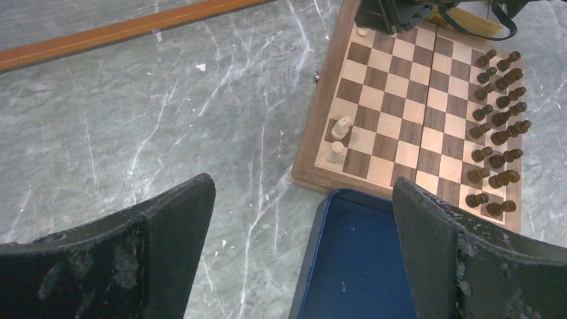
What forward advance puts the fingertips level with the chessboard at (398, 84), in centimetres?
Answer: Approx. 25.2 centimetres
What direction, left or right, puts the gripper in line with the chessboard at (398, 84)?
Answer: Right
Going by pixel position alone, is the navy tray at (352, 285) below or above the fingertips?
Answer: Below
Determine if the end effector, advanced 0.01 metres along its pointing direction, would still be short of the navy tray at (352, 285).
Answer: Yes
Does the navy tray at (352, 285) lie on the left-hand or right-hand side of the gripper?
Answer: Right
